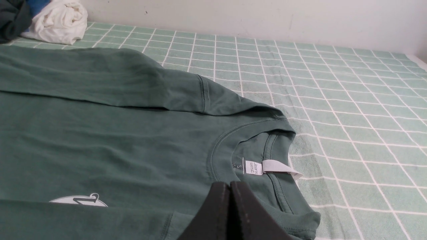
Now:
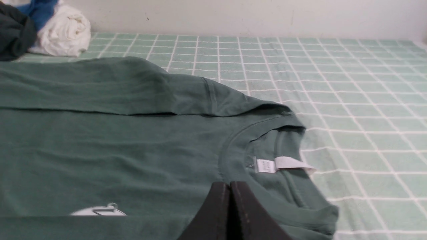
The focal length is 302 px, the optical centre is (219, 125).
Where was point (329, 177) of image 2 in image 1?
[314, 183]
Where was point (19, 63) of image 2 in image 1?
[10, 46]
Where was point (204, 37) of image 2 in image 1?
[202, 35]
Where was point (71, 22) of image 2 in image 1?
[68, 10]
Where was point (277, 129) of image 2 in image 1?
[268, 132]
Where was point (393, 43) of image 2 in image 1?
[387, 56]
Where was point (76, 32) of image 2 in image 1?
[73, 20]
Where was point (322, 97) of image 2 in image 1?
[314, 104]
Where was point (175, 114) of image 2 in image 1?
[167, 110]
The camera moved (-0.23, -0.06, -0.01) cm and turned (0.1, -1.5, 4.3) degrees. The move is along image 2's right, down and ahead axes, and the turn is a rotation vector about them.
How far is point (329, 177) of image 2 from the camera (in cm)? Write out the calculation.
Same point in image 1: (314, 183)
Lens distortion: small
Without the rotation = (314, 183) rotated by (-0.1, 1.5, -4.3) degrees = (327, 176)
Disparity in x = 327 - 329 = -2 px, too small to triangulate
Estimated depth ≈ 34.0 cm
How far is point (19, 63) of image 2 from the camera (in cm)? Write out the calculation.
Same point in image 1: (10, 46)
Lens distortion: small
Without the rotation = (10, 46) rotated by (-0.1, 1.5, -4.3) degrees = (16, 63)
Disparity in x = 16 - 19 = -3 px, too small to triangulate
Estimated depth ≈ 57.1 cm
